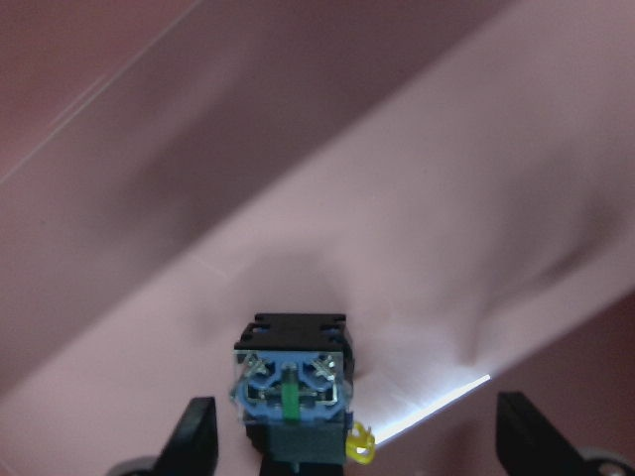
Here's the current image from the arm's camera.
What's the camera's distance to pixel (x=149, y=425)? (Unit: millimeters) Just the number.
177

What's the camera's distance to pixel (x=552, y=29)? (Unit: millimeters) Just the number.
136

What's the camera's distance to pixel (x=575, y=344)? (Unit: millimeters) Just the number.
156

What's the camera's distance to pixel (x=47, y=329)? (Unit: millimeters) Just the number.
171

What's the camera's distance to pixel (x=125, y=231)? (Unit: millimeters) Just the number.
160

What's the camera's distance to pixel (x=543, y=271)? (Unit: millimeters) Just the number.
152

